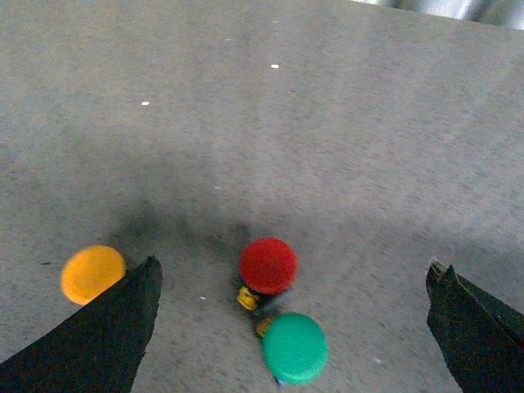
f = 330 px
Question: If the yellow button at (97, 266) were turned to face away from the red button at (268, 266), which way would it face in the image, left or right?
A: right B: left
Answer: B

Question: If you widened the canvas to add room next to the yellow button at (97, 266) on the side away from the red button at (268, 266), which edge would you extend, right or left?
A: left B: right
Answer: A

